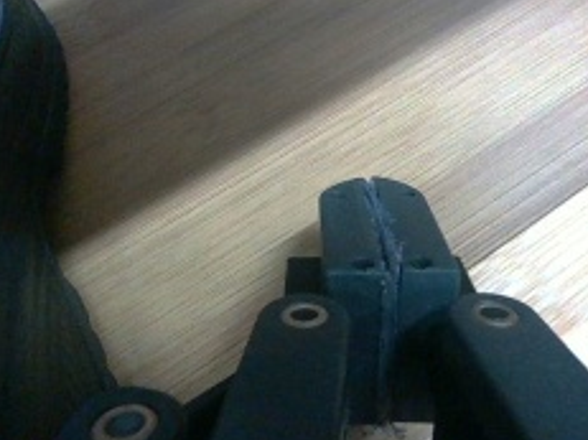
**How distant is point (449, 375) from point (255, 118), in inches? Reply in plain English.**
About 3.6 in apart.

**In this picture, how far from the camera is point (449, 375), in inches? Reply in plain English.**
Roughly 2.7 in.

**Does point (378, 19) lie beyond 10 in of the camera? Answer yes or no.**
No.

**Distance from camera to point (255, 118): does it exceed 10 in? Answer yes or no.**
No.

